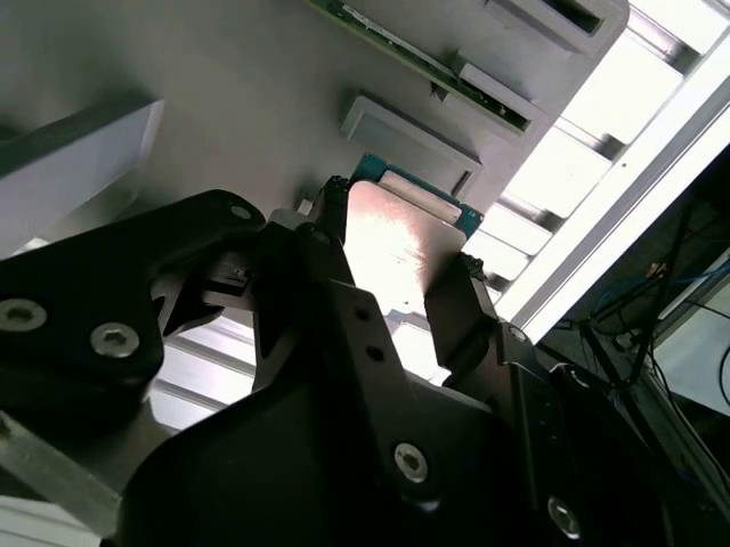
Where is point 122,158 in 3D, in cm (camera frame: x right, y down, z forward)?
(-9.3, -4.4, 17.4)

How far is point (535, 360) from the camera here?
112 millimetres

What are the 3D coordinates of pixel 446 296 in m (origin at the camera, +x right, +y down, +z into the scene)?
(0.027, 0.008, 0.149)

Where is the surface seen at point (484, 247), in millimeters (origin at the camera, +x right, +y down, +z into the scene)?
(59, -11, 221)

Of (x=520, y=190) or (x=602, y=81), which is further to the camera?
(x=520, y=190)

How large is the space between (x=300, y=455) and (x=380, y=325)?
0.030m

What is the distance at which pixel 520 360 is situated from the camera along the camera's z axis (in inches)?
4.24

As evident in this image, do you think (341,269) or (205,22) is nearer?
(341,269)

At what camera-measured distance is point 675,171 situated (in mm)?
196

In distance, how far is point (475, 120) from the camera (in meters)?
0.180

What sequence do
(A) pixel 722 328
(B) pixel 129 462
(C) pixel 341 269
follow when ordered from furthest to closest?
(A) pixel 722 328 > (C) pixel 341 269 > (B) pixel 129 462

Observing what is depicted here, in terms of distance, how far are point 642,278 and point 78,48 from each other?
1336mm

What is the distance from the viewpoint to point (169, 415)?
0.292m

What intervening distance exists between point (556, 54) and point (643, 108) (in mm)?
49

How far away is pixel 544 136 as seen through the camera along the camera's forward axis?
18.7cm

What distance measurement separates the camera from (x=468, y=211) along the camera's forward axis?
145 millimetres

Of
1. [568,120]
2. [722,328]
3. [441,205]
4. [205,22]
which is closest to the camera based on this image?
[441,205]

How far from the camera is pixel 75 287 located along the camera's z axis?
0.069 metres

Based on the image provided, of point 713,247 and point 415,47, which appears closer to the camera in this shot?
point 415,47

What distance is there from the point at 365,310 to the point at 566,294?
17.8 cm

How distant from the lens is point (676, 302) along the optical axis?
0.944m

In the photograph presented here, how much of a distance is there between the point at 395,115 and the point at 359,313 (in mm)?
107

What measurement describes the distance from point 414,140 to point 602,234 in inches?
4.18
